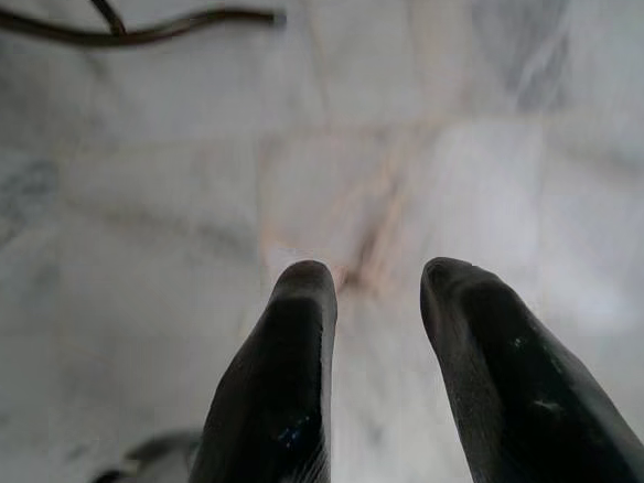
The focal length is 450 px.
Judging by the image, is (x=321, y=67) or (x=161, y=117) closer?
(x=321, y=67)

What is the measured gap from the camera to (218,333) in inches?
26.31

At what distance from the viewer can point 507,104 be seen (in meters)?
0.645

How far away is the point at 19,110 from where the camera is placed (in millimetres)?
864

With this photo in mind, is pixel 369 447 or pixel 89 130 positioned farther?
pixel 89 130

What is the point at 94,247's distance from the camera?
783 millimetres

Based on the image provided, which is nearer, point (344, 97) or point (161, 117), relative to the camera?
point (344, 97)

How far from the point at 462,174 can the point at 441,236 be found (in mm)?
96

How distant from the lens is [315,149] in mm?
664

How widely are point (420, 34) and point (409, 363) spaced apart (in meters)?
0.488

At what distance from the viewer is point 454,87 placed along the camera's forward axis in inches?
25.67

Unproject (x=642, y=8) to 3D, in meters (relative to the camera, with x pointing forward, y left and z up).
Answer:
(0.684, -0.502, 0.365)

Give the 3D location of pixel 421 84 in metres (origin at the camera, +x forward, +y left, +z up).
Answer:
(0.657, -0.149, 0.234)

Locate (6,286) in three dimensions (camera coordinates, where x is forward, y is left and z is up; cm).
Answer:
(82.0, 57.9, -8.2)

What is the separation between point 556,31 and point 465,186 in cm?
27.7

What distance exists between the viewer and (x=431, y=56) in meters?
0.659

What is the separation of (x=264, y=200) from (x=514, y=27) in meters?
0.456

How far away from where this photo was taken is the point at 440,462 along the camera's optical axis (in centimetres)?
61.9

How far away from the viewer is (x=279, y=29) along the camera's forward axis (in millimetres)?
704

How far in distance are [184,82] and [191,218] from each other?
25.0 cm

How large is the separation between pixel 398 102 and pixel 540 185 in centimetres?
24.1
